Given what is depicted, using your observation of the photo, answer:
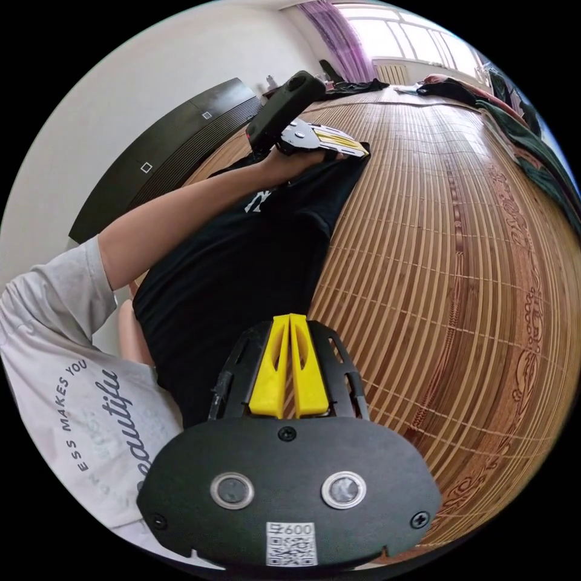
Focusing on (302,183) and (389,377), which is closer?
(389,377)

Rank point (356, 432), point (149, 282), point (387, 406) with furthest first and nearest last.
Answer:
point (149, 282) → point (387, 406) → point (356, 432)

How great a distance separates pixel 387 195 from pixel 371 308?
0.246m

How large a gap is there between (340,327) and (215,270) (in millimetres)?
342

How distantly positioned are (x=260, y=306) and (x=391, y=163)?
472mm

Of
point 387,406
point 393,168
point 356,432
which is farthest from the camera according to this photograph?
point 393,168

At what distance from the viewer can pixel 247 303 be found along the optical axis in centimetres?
34.3

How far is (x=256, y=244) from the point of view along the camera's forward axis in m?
0.389

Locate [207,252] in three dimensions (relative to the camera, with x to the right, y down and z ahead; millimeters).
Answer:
(-240, -134, 471)

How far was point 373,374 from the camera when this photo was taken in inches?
7.70

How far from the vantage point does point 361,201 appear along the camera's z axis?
11.91 inches

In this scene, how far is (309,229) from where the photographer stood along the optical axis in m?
0.327

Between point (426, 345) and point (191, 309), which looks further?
point (191, 309)

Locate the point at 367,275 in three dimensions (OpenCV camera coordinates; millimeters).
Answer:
(125, -34, 248)

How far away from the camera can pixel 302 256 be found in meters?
0.323

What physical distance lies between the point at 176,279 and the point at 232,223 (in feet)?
0.880

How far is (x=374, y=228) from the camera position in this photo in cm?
26.9

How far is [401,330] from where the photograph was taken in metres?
0.197

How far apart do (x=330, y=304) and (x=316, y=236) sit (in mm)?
139

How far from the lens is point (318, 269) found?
0.292 metres

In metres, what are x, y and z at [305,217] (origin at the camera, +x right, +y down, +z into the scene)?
(0.036, -0.160, 0.319)

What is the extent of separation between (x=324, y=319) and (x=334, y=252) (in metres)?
0.122

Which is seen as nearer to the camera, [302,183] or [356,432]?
[356,432]
